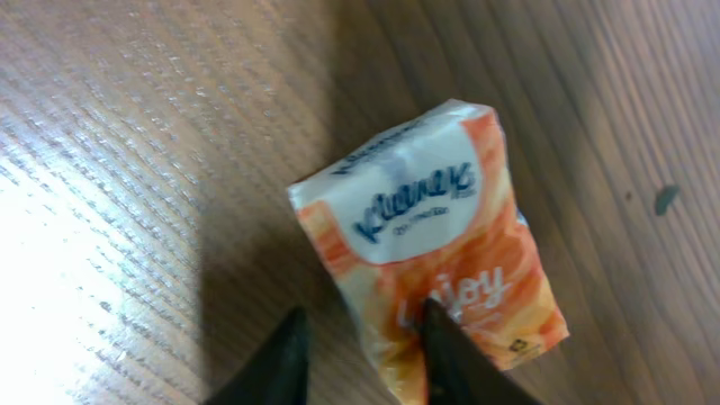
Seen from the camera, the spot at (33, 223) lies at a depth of 79 millimeters.
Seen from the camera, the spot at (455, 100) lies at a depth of 112 millimeters.
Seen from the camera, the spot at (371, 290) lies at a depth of 84 millimeters.
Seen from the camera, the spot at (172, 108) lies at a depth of 85 millimeters.
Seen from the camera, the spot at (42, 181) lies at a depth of 78 millimeters.
